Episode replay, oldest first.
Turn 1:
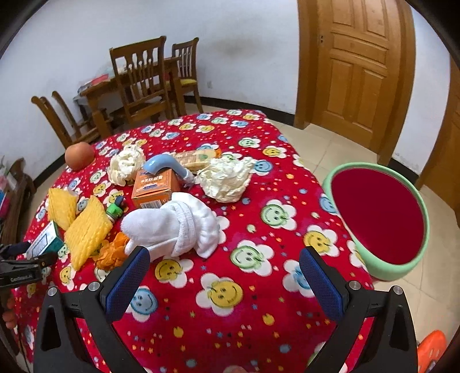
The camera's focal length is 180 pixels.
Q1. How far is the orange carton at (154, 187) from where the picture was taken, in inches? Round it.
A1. Approx. 7 inches.

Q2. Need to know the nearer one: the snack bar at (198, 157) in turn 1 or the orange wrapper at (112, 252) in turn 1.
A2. The orange wrapper.

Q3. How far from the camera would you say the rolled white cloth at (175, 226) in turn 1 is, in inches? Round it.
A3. Approx. 5 inches.

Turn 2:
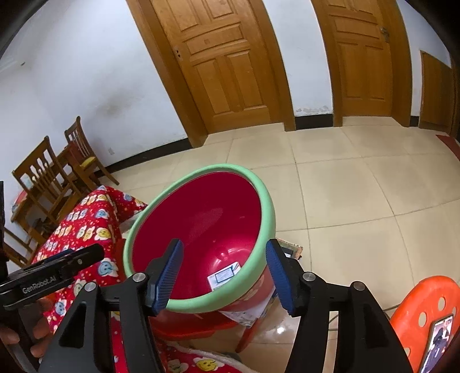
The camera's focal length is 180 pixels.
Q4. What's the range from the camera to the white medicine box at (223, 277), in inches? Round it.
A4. Approx. 16 inches.

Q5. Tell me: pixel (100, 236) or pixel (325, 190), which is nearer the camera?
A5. Pixel (100, 236).

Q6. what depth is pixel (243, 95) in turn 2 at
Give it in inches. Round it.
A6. Approx. 57 inches.

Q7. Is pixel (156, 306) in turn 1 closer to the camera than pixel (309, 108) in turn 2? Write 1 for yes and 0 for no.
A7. 1

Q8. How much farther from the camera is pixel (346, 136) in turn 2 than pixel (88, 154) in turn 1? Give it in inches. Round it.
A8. 32 inches.

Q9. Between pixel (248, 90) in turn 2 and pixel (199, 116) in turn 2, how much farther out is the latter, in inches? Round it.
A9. Approx. 9 inches.

